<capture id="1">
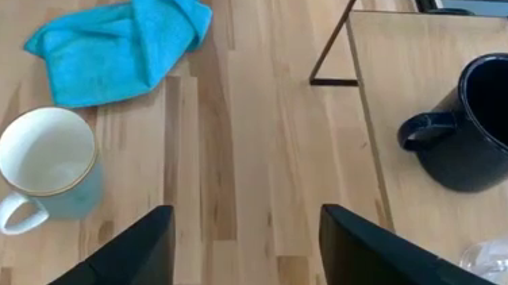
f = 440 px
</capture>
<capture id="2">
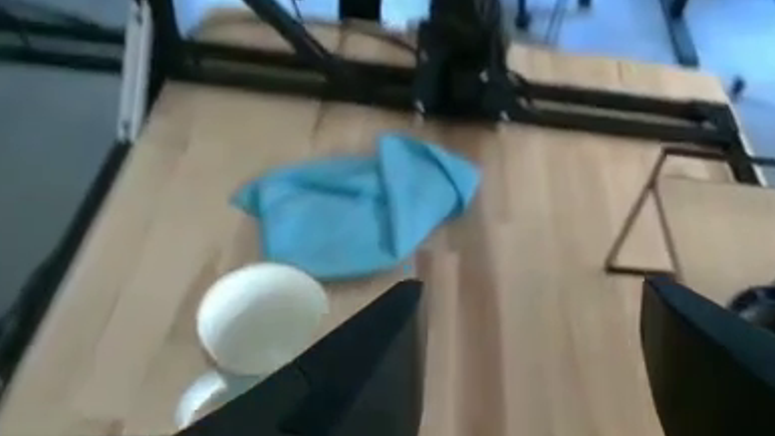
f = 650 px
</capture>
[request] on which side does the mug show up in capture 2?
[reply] Left
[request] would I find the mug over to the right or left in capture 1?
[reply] Right
